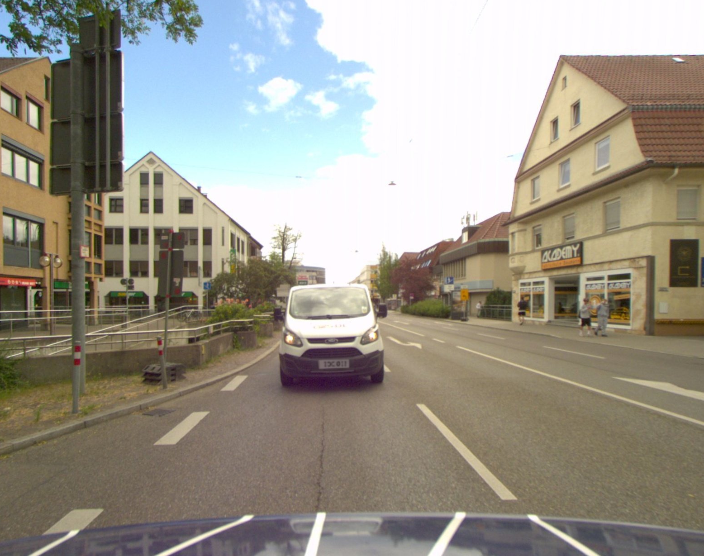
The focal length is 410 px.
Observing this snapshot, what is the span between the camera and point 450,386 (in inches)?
315

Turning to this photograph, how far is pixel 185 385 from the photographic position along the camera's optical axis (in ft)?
26.3

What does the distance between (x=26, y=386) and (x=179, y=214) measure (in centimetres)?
3809

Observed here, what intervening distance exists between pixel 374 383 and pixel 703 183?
61.0ft

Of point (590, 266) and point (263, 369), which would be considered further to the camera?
point (590, 266)

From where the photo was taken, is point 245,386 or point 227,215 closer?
point 245,386

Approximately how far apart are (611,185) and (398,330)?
39.7ft

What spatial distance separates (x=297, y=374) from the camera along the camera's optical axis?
6891mm

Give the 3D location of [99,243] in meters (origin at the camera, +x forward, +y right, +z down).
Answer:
(26.17, -16.78, -2.26)

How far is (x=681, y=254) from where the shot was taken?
18.3m

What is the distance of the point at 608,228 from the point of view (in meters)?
21.3

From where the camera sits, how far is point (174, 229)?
41.7 metres

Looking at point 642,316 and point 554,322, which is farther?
point 554,322

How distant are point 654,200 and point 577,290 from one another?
881 centimetres

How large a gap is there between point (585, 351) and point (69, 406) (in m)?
14.4

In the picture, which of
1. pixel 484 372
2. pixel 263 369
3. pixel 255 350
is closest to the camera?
pixel 484 372

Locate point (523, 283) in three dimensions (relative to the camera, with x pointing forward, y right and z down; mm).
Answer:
(29744, 11760, 518)

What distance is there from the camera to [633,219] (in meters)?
19.5

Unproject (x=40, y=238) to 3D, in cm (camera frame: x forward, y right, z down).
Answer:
(2151, -1715, -212)

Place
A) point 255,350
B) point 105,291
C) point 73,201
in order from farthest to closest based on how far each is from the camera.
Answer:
point 105,291, point 255,350, point 73,201

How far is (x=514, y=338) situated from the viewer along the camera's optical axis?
1877cm

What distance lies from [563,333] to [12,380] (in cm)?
2197

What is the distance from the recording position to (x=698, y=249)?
18329 mm
